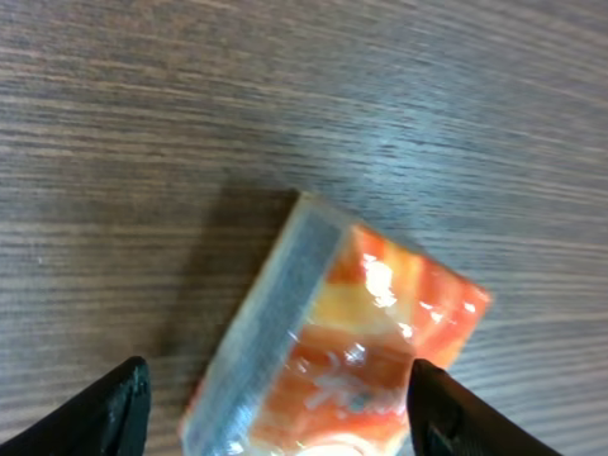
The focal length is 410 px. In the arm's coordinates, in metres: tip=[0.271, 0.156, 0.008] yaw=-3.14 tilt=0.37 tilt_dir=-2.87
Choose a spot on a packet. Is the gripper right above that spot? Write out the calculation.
Packet: at (356, 305)
Going straight down, the gripper lands at: (277, 377)
Offset right in the picture ~ 0.016 m
Offset up in the picture ~ 0.019 m
Picture right, in the arm's axes = (cos(yaw), sin(yaw)) = (cos(-3.14), sin(-3.14)) = (-1.000, -0.002)
Picture up, in the arm's axes = (-sin(yaw), cos(yaw)) = (0.002, -1.000)
Move = offset right * picture right + offset up * picture up = 0.016 * (-1.000, -0.002) + 0.019 * (0.002, -1.000) = (-0.016, -0.019) m
Target = tip + move = (0.271, 0.156) + (-0.016, -0.019) = (0.255, 0.137) m
Length of the move = sqrt((-0.016)**2 + (-0.019)**2) = 0.025 m
Lined up (within 0.02 m)? 0.025 >= 0.02, so no
